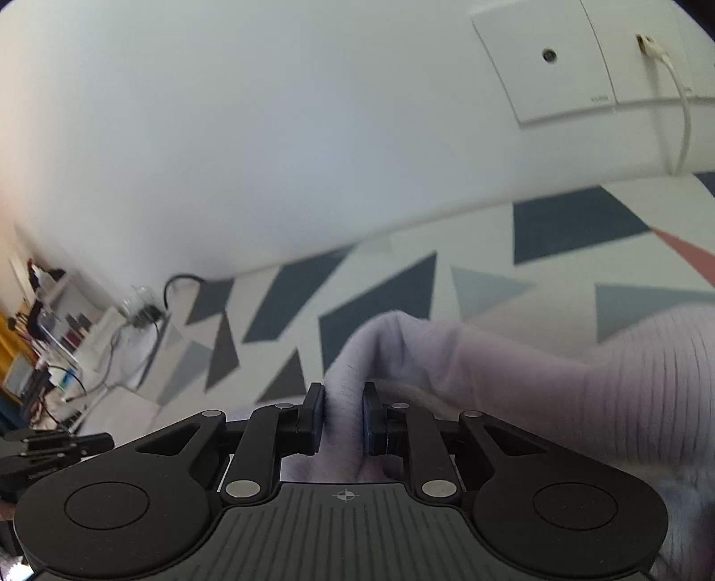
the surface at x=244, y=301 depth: 40 cm.
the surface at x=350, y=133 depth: 26 cm.
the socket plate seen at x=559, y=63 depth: 15 cm.
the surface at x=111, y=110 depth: 28 cm.
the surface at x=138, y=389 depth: 43 cm.
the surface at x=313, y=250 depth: 37 cm.
